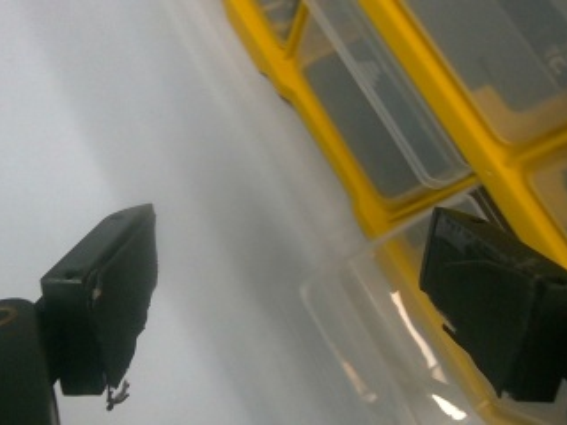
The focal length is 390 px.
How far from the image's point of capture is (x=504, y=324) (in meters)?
0.076

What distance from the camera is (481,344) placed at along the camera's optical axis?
0.082m

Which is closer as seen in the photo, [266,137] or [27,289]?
[27,289]

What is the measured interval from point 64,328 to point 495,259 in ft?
0.268

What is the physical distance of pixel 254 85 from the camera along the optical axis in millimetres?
268

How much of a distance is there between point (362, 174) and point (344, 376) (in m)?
0.123

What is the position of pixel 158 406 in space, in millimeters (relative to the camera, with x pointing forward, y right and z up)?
(213, -71, -111)

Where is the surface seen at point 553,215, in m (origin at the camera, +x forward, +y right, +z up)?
(0.143, 0.095, -0.001)

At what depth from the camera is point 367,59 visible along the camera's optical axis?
0.554ft

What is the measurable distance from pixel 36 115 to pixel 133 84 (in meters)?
0.065

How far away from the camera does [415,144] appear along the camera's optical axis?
6.55 inches

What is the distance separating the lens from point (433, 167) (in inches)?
6.48

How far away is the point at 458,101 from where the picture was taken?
0.150 meters

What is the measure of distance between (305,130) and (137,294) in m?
0.206

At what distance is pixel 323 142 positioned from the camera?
0.249 metres

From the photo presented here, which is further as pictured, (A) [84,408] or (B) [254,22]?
(B) [254,22]

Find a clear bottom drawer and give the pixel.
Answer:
[372, 326]
